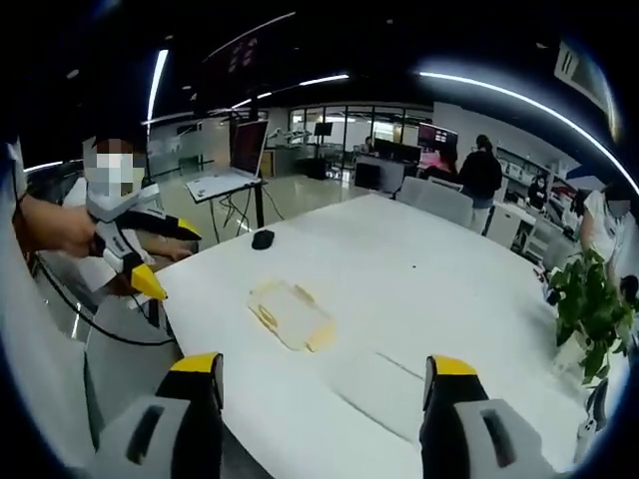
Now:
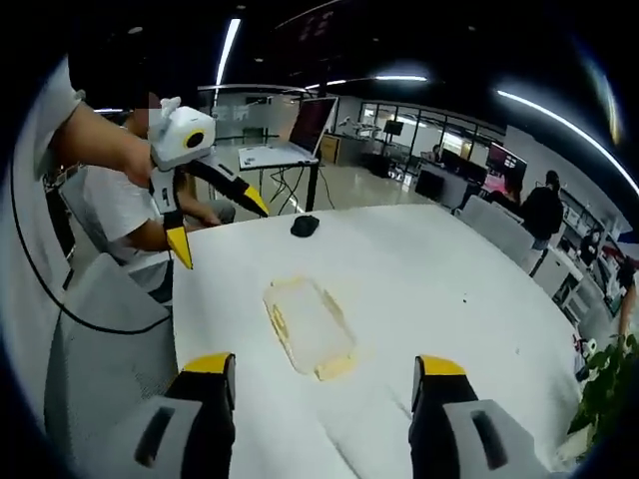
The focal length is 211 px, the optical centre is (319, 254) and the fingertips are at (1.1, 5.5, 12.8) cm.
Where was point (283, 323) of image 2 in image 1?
[271, 316]
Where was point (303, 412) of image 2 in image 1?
[306, 379]
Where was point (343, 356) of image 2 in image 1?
[324, 331]
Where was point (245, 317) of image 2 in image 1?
[236, 322]
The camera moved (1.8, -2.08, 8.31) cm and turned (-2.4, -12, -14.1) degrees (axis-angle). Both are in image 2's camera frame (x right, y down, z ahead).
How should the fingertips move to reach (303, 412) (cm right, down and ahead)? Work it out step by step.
Same point in image 1: (306, 379)
Lens distortion: too large to triangulate
Depth by eye ≈ 21.3 cm
Right of the camera ≈ -2.1 cm
Down from the camera ≈ 20.2 cm
From the fingertips = (right, down, depth) − fingertips = (-2.1, 20.2, 21.3) − (1.1, 5.5, 12.8) = (-3.2, 14.7, 8.5) cm
Between the fingers? no
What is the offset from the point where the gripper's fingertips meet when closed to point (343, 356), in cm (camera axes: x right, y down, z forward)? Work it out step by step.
Same point in image 1: (324, 331)
Lens distortion: too large to triangulate
Depth by eye ≈ 29.1 cm
Right of the camera ≈ 3.5 cm
Down from the camera ≈ 15.4 cm
From the fingertips = (right, down, depth) − fingertips = (3.5, 15.4, 29.1) − (1.1, 5.5, 12.8) = (2.4, 9.9, 16.3) cm
Between the fingers? no
